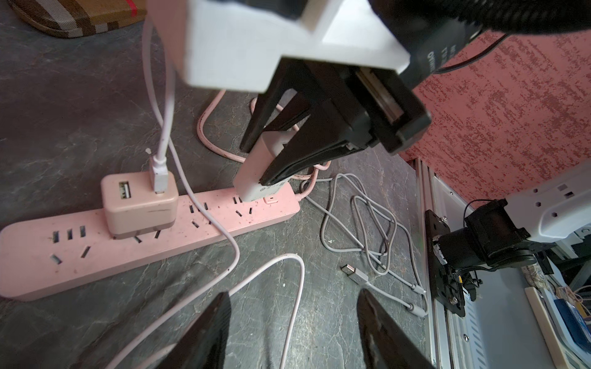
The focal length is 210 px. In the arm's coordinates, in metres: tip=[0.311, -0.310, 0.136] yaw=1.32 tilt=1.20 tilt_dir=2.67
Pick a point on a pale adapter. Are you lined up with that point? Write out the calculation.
Pale adapter: pixel (256, 182)
Going straight down, the gripper lands at: (223, 328)
Error right in the image ~ -0.015 m (as if seen from straight overhead; perspective puts the point's pixel right of the landing spot)
Error up in the image ~ 0.081 m
Image right, in the arm's axes = (cos(yaw), sin(yaw)) = (cos(1.32), sin(1.32)) = (0.248, 0.969)
Image up, in the arm's axes = (-sin(yaw), cos(yaw)) = (-0.969, 0.248)
Move = error right * image right + error up * image up = -0.015 * (0.248, 0.969) + 0.081 * (-0.969, 0.248) = (-0.082, 0.006) m
Target = tip + move = (0.311, -0.310) + (-0.082, 0.006) = (0.229, -0.304) m
Distance to move = sqrt((-0.082)**2 + 0.006**2) = 0.082 m
Lined up (within 0.02 m)? 0.082 >= 0.02, so no
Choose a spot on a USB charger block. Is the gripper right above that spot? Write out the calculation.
USB charger block: pixel (141, 208)
Going straight down, the gripper lands at: (223, 328)
Error right in the image ~ -0.081 m
Error up in the image ~ 0.050 m
Image right, in the arm's axes = (cos(yaw), sin(yaw)) = (cos(1.32), sin(1.32)) = (0.248, 0.969)
Image up, in the arm's axes = (-sin(yaw), cos(yaw)) = (-0.969, 0.248)
Move = error right * image right + error up * image up = -0.081 * (0.248, 0.969) + 0.050 * (-0.969, 0.248) = (-0.069, -0.066) m
Target = tip + move = (0.311, -0.310) + (-0.069, -0.066) = (0.242, -0.376) m
Distance to move = sqrt((-0.069)**2 + (-0.066)**2) = 0.095 m
Lined up (within 0.02 m)? 0.095 >= 0.02, so no
